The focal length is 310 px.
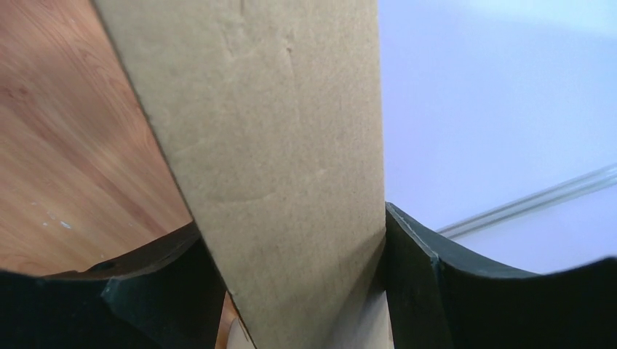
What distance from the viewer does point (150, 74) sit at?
0.176ft

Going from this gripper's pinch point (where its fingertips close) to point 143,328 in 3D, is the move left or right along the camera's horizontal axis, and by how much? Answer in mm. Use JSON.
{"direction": "left", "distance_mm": 30}

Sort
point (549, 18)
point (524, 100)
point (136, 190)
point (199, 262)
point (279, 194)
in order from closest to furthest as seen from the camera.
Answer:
point (279, 194)
point (199, 262)
point (136, 190)
point (549, 18)
point (524, 100)

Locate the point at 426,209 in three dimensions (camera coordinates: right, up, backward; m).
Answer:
(0.321, -0.099, -0.830)

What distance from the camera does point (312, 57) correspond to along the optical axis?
0.074 meters

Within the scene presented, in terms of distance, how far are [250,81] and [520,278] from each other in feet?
0.202

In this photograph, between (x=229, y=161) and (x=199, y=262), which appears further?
(x=199, y=262)

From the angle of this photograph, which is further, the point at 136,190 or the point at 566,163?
the point at 566,163

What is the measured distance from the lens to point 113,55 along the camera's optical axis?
0.376 meters

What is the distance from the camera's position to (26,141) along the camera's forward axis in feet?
0.833

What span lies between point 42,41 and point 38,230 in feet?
0.649

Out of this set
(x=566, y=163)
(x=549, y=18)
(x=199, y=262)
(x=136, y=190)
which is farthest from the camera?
(x=566, y=163)

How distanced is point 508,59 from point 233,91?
728mm

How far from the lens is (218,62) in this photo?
61 mm

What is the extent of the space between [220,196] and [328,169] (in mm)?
32

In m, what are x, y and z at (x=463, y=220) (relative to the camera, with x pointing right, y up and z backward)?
(0.422, -0.128, -0.827)

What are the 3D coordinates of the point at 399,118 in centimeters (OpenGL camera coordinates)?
(21.5, 12.4, -71.0)

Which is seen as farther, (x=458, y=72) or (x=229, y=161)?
(x=458, y=72)

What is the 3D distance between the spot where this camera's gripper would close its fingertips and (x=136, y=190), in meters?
0.238

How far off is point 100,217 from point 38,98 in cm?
12.1

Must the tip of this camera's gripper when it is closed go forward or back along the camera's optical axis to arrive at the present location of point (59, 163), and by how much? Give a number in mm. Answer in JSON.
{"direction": "forward", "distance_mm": 118}

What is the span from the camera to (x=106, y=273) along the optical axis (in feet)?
0.220

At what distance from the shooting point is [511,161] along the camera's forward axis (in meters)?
0.729

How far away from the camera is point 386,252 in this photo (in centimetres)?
11.9

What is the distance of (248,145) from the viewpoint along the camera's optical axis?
0.070 metres

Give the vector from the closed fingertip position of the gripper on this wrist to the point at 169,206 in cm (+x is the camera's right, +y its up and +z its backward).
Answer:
(-14.5, -2.0, -19.6)

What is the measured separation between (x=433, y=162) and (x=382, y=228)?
0.704m
